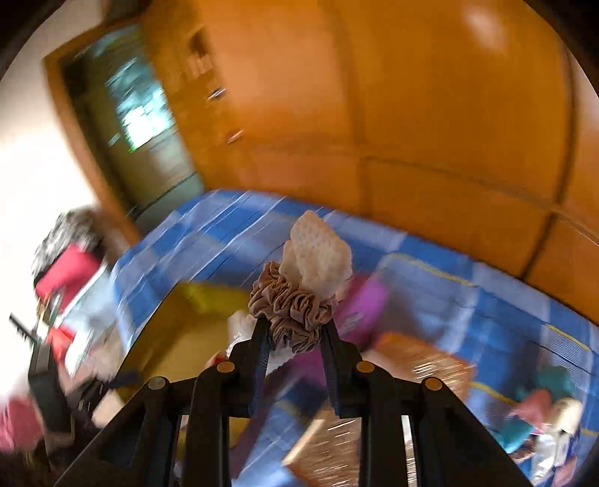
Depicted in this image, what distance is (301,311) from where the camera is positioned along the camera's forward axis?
10.5 centimetres

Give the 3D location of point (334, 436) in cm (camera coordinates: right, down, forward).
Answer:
(3.2, 14.3, 14.5)

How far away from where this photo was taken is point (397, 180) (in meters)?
0.384

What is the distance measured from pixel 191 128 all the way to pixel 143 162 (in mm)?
1967

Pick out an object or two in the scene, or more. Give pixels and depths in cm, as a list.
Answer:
- gold tray (179, 337): 38.6 cm
- brown scrunchie (290, 308): 10.8 cm

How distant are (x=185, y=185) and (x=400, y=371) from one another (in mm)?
3593

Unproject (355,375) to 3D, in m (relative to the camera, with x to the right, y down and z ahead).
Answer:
(0.022, 0.041, 0.073)

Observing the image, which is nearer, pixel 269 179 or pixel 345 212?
pixel 345 212

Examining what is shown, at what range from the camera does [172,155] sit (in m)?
2.898

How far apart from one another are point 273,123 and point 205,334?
0.488 metres

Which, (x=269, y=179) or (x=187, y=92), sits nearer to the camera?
(x=269, y=179)

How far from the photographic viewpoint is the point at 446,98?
214 millimetres

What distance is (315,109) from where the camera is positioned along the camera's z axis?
0.385 meters

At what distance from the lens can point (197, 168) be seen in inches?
69.52

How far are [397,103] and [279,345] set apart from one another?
0.379 meters

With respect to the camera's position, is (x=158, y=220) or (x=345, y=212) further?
(x=158, y=220)

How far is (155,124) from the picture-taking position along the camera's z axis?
2641 mm

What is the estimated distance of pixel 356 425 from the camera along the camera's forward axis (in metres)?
0.146
